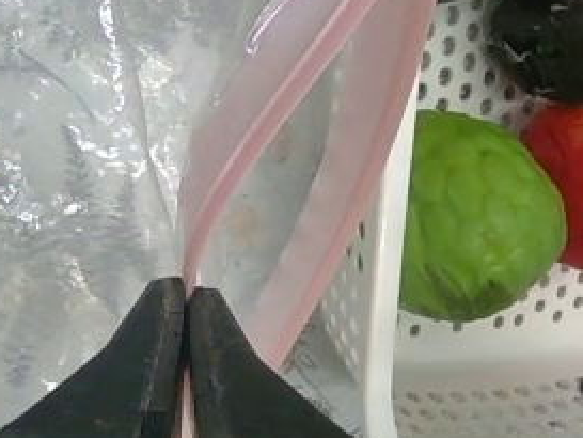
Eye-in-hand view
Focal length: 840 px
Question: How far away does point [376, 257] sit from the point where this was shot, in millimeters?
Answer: Close to 249 mm.

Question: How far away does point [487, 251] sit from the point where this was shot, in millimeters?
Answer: Close to 275 mm.

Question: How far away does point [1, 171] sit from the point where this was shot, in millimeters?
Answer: Close to 280 mm.

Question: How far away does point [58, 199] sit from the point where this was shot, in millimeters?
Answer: Close to 291 mm.

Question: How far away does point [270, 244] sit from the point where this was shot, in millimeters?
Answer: Close to 324 mm.

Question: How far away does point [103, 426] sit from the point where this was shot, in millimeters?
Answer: Close to 82 mm.

